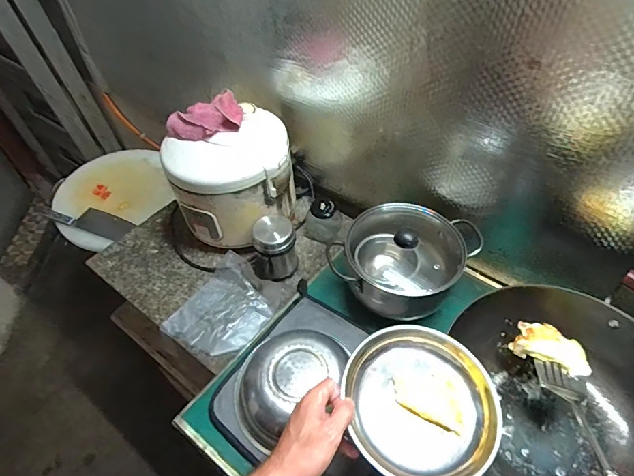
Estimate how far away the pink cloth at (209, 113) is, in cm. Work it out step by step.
Opposite edges: (168, 136), (240, 106)
Actual size: about 15.3 cm
Size in pixels = sqrt((240 - 168)^2 + (136 - 106)^2) = 78 px
Focal length: about 400 px
Depth = focal length * actual size / size in pixels = 400 * 15.3 / 78 = 78.5 cm
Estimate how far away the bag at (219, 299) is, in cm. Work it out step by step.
Opposite edges: (252, 267), (181, 344)
Actual size: about 21.3 cm
Size in pixels = sqrt((252 - 181)^2 + (344 - 267)^2) = 105 px
Depth = focal length * actual size / size in pixels = 400 * 21.3 / 105 = 81.1 cm
